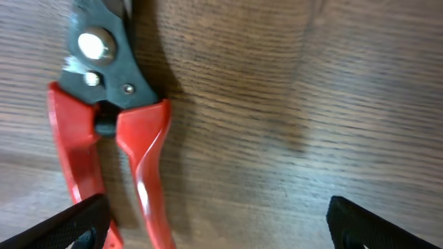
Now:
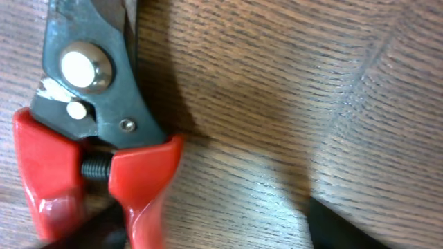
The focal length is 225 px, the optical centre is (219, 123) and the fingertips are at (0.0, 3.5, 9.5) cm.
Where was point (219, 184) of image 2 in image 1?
[212, 137]
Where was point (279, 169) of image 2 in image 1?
[260, 118]
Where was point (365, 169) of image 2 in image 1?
[335, 110]
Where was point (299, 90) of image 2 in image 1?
[262, 45]
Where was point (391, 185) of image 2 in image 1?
[360, 123]
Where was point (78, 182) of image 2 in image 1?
[93, 136]
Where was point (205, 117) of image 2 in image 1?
[191, 78]
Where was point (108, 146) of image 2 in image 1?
[115, 111]
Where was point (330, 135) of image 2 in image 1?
[296, 81]
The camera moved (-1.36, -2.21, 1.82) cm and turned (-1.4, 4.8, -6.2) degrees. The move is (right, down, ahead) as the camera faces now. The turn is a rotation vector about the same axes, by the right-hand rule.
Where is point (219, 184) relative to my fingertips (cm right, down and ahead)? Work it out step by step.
Same point in image 1: (212, 137)
Lens distortion: small
With the camera's turn undone = (212, 137) rotated by (1.4, -4.8, 6.2) degrees = (192, 130)
Disparity in y = 130 − 184 = -54 px
Pixels from centre = 130 − 123 = 7 px
Depth = (focal length × move down − pixels from centre × move ahead) / disparity = (225 × (-2.21) − 7 × 1.82) / (-54) = (-497.25 − 12.74) / (-54) = -509.99 / (-54) = 9.4 cm
Right of the camera = (x − centre x) × depth / focal length = (219 − 219) × 9.4 / 225 = 0.0 cm
Down from the camera = (y − centre y) × depth / focal length = (184 − 123) × 9.4 / 225 = 2.5 cm
From the fingertips = (right, down, depth) − fingertips = (0.0, 2.5, 9.4) − (0.0, 3.5, 9.5) = (0.0, -1.0, -0.1) cm
Between the fingers? yes
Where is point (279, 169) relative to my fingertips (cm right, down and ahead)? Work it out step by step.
Same point in image 1: (260, 118)
Lens distortion: small
With the camera's turn undone = (260, 118) rotated by (1.4, -4.8, 6.2) degrees = (241, 116)
Disparity in y = 116 − 169 = -53 px
Pixels from centre = 116 − 123 = -7 px
Depth = (focal length × move down − pixels from centre × move ahead) / disparity = (225 × (-2.21) − (-7) × 1.82) / (-53) = (-497.25 − (-12.74)) / (-53) = -484.51 / (-53) = 9.1 cm
Right of the camera = (x − centre x) × depth / focal length = (279 − 219) × 9.1 / 225 = 2.4 cm
Down from the camera = (y − centre y) × depth / focal length = (169 − 123) × 9.1 / 225 = 1.9 cm
From the fingertips = (right, down, depth) − fingertips = (2.4, 1.9, 9.1) − (0.0, 3.5, 9.5) = (2.4, -1.6, -0.4) cm
Between the fingers? maybe
